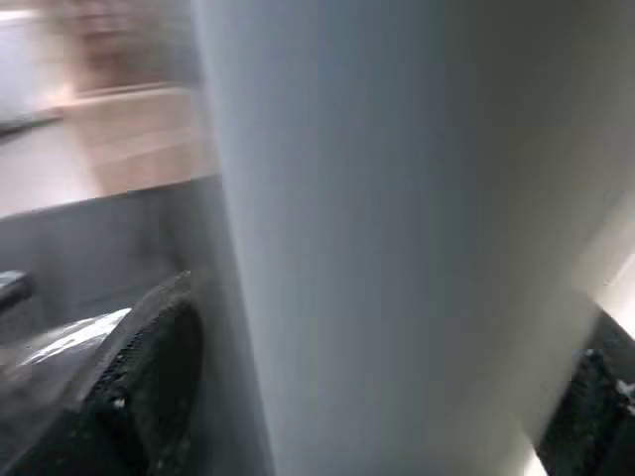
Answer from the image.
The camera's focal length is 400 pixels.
Q1. Please give distance of the leg at column 377, row 239 from the point at column 191, row 387. [centimeters]
A1. The distance is about 5.7 centimeters.

Q2. How far is the point at column 532, row 318 to the point at column 503, row 301 in centimeters?
A2. About 0.8 centimeters, straight-line.

Q3. How far back from the lens is the point at column 503, row 301 in centimeters?
A3. I'd estimate 5.3 centimeters.

Q4. Where along the depth axis is the leg at column 377, row 239, counting from the camera in centimeters?
A4. Around 4.8 centimeters.

Q5. Relative to the point at column 532, row 318, how far back does the point at column 191, row 387 sit in centimeters?
A5. It's 2.5 centimeters deeper.

